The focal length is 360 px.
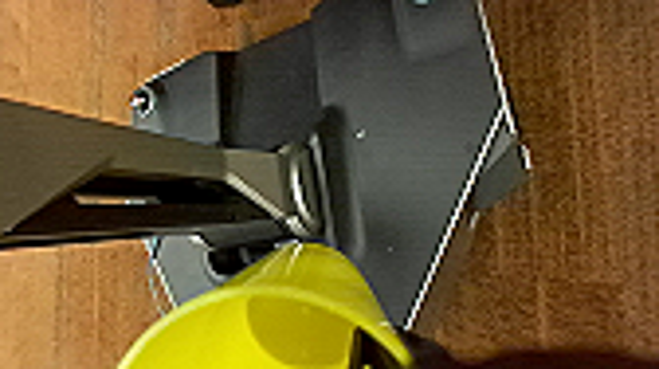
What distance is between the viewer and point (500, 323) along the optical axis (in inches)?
25.60

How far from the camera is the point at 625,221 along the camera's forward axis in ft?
1.91

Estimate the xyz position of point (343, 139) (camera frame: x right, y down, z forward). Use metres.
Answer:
(0.020, -0.060, 0.471)

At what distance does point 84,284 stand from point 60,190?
121.0 cm

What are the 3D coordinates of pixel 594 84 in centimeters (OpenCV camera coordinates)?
(45.7, -17.3, 60.6)

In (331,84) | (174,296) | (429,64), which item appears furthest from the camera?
(174,296)

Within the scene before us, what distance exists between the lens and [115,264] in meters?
1.11

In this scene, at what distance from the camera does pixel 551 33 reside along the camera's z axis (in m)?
0.64

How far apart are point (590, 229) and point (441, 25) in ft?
1.44

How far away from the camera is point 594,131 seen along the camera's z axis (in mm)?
605

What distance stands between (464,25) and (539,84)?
0.968ft

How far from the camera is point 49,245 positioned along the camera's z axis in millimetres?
252

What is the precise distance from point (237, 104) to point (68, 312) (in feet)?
3.57

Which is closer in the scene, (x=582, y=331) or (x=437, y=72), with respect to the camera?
(x=437, y=72)

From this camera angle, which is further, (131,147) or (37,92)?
(37,92)

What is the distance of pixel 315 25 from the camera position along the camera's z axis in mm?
535

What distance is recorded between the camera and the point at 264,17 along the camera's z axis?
0.92 m

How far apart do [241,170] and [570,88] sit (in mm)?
599

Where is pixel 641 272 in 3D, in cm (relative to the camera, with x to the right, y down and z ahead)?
(50.7, 14.3, 57.2)

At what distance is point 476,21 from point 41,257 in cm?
157.2

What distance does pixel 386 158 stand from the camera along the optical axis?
44.9 cm

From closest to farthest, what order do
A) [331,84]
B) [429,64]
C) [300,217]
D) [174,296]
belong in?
[300,217] → [429,64] → [331,84] → [174,296]

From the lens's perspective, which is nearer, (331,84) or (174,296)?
(331,84)
